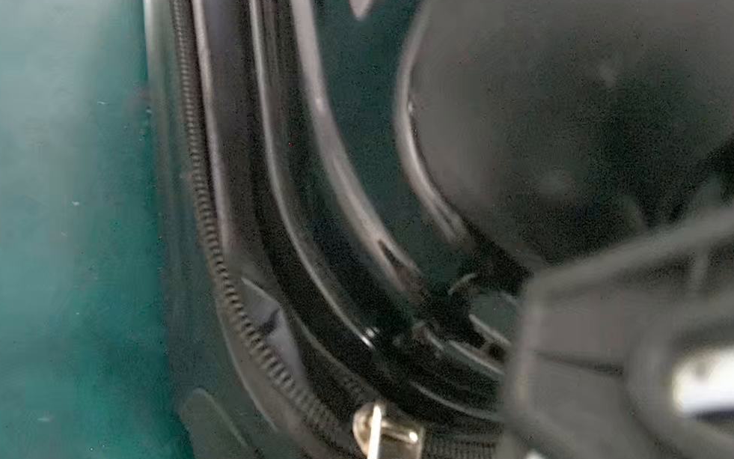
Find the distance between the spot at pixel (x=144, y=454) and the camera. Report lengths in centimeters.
17 centimeters

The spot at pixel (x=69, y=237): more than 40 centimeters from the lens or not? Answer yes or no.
No

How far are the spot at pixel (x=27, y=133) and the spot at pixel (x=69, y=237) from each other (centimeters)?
5 centimeters

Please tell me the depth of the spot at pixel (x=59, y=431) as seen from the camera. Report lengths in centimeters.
16 centimeters

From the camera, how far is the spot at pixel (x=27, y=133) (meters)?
0.21 meters

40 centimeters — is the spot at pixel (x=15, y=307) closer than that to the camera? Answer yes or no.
Yes

